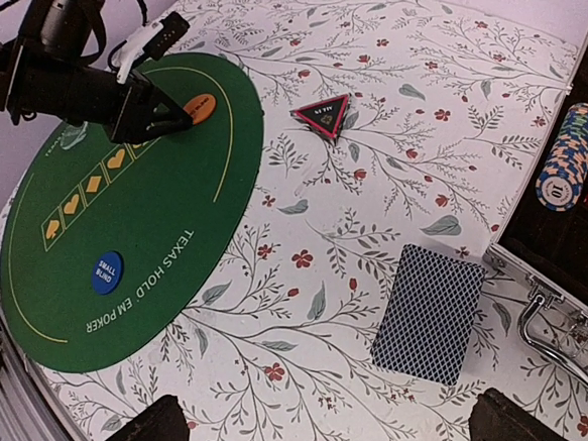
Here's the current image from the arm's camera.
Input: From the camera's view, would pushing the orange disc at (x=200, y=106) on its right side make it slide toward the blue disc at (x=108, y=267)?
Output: yes
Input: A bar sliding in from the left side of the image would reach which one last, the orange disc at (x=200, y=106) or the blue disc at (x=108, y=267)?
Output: the orange disc
